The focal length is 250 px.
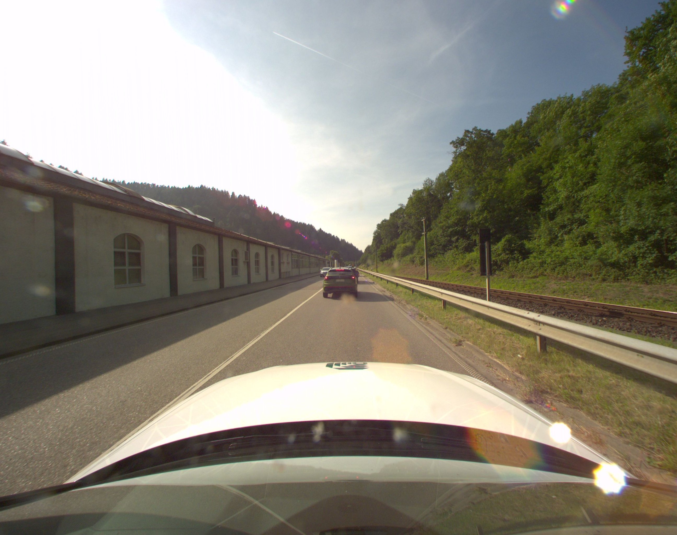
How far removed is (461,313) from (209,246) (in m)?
15.9

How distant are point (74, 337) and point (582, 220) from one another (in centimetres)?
3450

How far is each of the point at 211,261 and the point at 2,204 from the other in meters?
10.4

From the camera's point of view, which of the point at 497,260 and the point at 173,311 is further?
the point at 497,260

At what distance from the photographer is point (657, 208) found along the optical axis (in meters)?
12.9

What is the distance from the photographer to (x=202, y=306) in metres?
10.2

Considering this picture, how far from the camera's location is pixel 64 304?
26.6ft

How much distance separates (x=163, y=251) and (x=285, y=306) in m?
7.43

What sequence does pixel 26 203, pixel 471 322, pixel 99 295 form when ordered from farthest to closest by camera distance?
pixel 99 295 > pixel 26 203 > pixel 471 322

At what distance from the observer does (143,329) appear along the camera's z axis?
6.47m

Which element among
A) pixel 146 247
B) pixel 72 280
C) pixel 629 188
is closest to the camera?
pixel 72 280

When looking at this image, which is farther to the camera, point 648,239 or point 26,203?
point 648,239

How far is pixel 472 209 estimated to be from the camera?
37823mm

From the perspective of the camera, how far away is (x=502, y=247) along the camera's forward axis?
25318mm

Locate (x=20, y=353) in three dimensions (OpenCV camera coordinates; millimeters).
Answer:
(-5881, 1571, 4617)

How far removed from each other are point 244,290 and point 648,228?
23291 mm

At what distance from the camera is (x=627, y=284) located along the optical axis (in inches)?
558

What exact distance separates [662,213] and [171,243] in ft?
80.3

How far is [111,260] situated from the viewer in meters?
9.86

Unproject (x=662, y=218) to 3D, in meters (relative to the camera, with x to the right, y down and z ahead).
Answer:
(15.63, -2.29, 12.39)

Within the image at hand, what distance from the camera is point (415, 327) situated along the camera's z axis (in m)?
6.41

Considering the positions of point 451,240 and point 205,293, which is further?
point 451,240

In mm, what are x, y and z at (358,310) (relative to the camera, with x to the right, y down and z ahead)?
(522, 1551, 8895)
